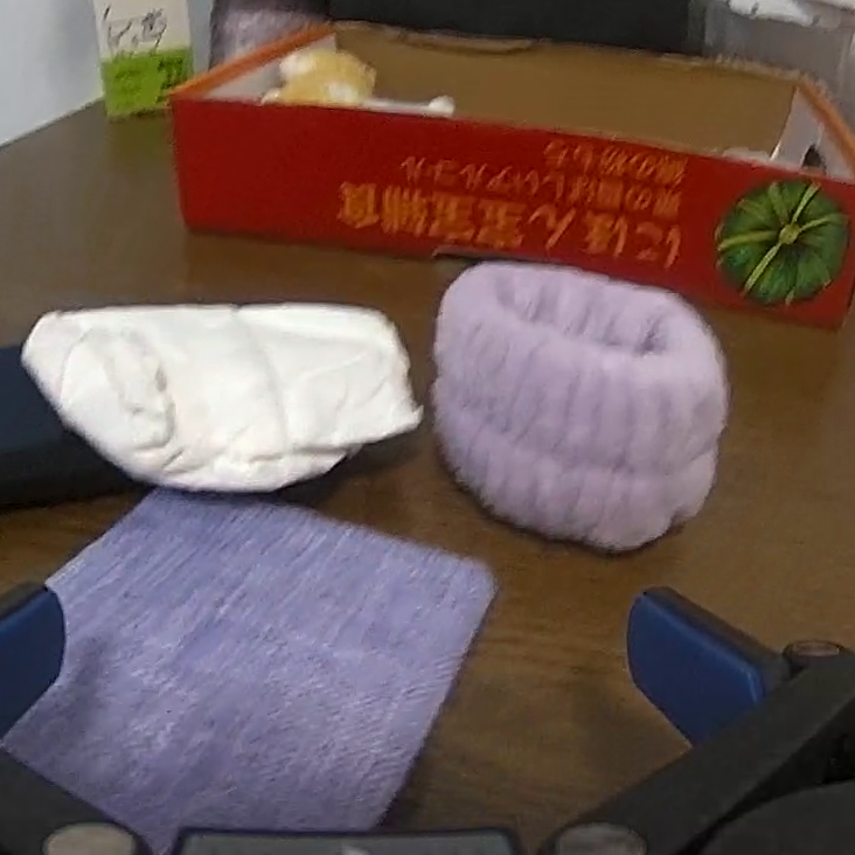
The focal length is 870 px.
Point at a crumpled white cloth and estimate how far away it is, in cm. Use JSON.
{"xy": [229, 391], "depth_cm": 23.7}
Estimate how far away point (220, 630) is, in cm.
18.5
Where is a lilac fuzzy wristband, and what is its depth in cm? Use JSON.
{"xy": [581, 397], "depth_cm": 20.9}
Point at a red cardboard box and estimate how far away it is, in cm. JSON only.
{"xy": [511, 211], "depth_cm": 36.8}
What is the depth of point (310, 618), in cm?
19.2
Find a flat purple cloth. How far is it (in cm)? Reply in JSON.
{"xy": [255, 654], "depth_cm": 18.0}
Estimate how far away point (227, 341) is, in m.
0.26
